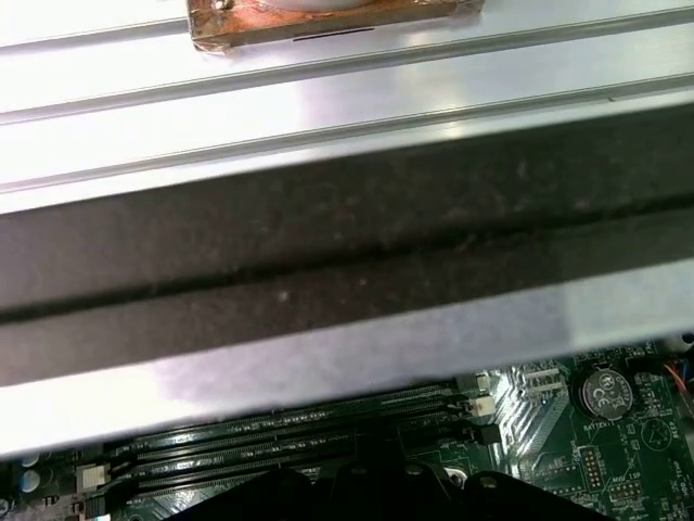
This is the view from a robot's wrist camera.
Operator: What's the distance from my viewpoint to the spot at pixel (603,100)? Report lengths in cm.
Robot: Approx. 22.8cm
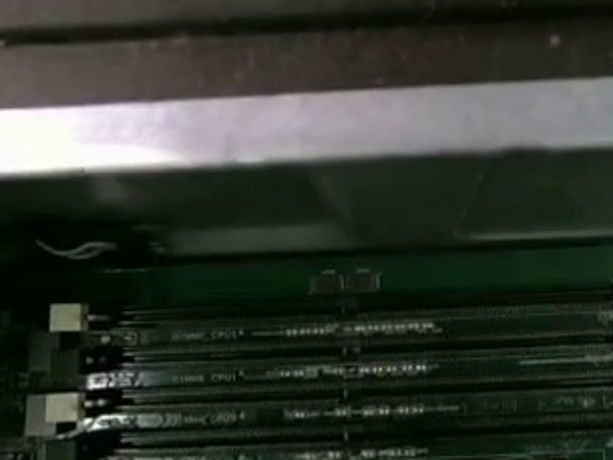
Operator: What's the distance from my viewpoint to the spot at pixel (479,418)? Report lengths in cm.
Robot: Approx. 19.5cm
